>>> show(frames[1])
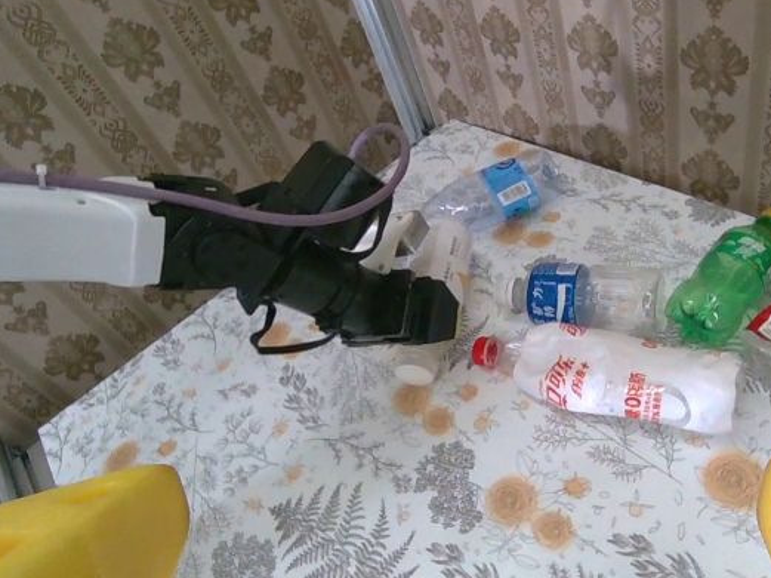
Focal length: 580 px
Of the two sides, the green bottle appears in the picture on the right.
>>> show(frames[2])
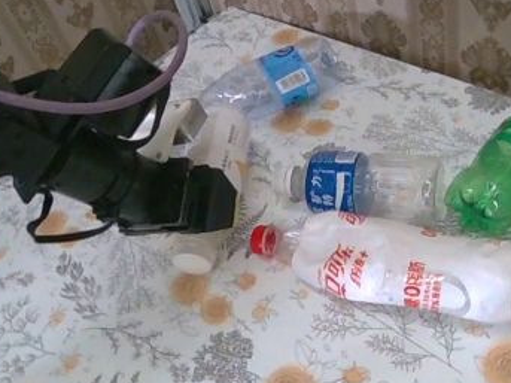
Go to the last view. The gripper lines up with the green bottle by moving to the right.
